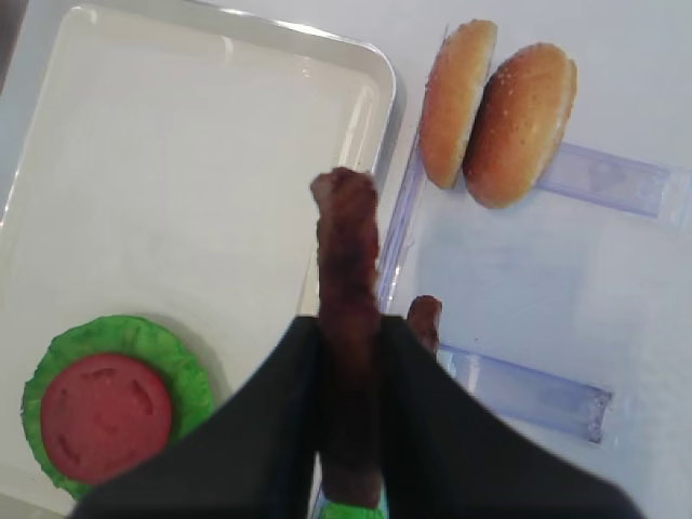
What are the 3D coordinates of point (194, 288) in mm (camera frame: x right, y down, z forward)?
(-105, 31, 358)

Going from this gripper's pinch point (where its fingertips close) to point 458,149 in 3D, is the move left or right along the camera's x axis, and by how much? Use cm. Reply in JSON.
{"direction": "right", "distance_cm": 5.6}

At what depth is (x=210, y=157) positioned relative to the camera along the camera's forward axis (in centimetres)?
36.2

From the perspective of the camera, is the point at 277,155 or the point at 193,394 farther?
the point at 277,155

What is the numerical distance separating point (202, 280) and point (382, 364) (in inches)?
10.86

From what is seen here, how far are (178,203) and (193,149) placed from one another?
1.51 inches

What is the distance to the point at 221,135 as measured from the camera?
14.25 inches

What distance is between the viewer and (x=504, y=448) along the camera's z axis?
0.068 m

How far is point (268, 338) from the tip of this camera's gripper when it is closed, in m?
0.240

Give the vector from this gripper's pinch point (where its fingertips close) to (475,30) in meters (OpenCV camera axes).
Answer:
(0.062, -0.128, 0.137)

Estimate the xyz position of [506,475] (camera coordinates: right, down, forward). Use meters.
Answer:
(0.018, 0.026, 0.060)

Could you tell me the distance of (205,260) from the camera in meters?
0.358

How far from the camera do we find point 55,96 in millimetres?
371

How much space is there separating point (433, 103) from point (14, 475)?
370 millimetres

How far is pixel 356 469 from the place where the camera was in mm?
111

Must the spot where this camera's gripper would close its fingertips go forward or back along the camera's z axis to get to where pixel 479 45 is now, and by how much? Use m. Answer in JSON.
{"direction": "forward", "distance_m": 0.132}

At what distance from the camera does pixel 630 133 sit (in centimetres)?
34.3

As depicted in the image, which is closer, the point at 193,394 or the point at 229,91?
the point at 193,394

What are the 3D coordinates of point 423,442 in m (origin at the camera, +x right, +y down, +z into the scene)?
(0.010, 0.026, 0.070)

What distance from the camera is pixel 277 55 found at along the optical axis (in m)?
0.361

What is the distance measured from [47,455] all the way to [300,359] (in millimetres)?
315

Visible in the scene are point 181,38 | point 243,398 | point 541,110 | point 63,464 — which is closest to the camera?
point 243,398

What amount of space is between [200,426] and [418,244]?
28.6 cm

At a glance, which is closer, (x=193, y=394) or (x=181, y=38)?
(x=193, y=394)

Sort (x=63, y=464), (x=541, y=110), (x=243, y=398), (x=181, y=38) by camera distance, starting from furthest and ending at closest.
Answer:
(x=181, y=38)
(x=63, y=464)
(x=541, y=110)
(x=243, y=398)

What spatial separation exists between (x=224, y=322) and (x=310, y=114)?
0.500 ft

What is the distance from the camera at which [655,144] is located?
341 mm
